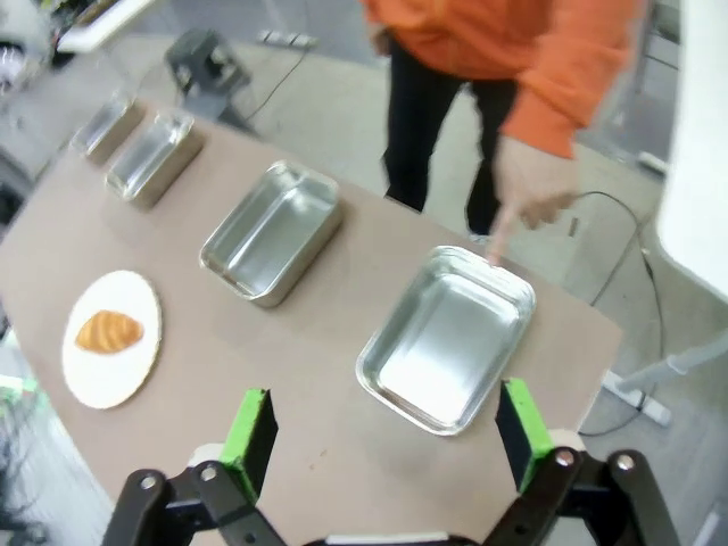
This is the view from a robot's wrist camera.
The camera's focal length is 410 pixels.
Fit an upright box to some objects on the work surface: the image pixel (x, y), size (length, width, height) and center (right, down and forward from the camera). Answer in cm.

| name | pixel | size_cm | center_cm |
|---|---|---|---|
| rectangular metal tray | [451, 337] | [18.5, 13.2, 4.8] | [9.2, 7.4, 43.4] |
| rectangular metal tray | [269, 240] | [18.4, 14.1, 5.4] | [-11.5, -5.2, 53.6] |

